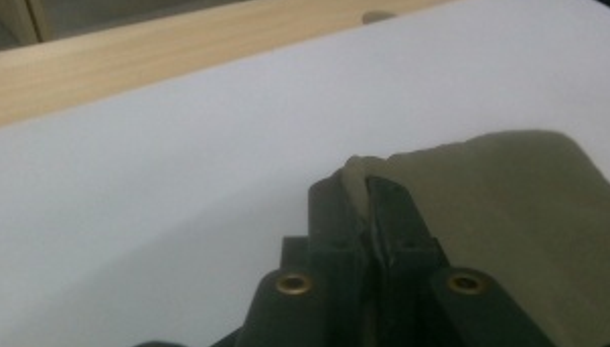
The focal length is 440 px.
**How far is it from point [45, 327] over to point [307, 337]? Report lengths in cm. Round it. Use a full sentence.**
The distance separating point [45, 327] and point [307, 337] is roughly 15 centimetres.

**What's the range from the camera to the olive cloth at [552, 238]? Report lengths in cm. Round it. Use a full sentence. Answer 'none' if you can't see it.**
From the lens, the olive cloth at [552, 238] is about 20 centimetres away.

**Tell me the distance from the viewpoint to point [258, 309]. Report lengths in cm. Round it. Use a full sentence.**
The camera sees point [258, 309] at a depth of 7 centimetres.

